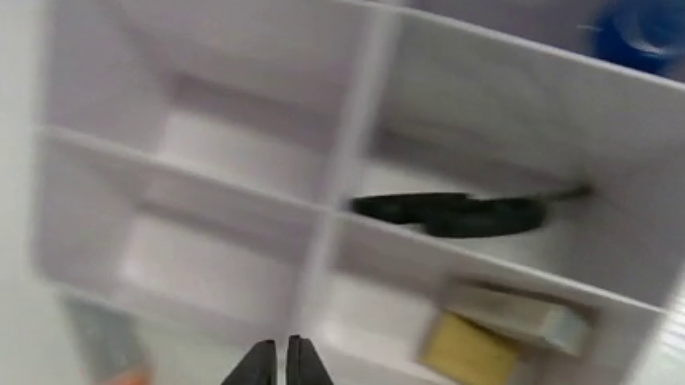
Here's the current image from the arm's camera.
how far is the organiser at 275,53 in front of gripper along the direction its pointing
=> ~10.6 centimeters
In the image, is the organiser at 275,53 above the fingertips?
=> yes
